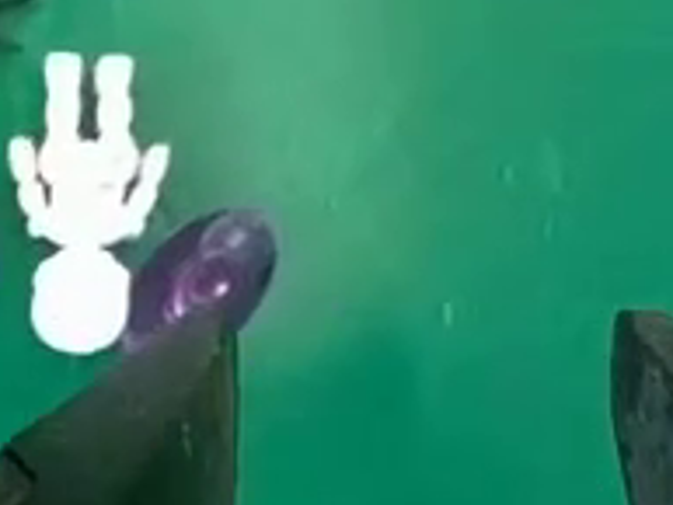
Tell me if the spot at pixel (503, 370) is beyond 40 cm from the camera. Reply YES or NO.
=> NO
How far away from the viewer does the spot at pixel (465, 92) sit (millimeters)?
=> 154 mm
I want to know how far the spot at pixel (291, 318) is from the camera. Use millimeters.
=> 147 mm
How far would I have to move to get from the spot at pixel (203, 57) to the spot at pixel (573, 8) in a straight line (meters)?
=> 0.054 m
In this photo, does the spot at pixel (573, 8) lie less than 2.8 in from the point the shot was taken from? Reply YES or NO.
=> NO
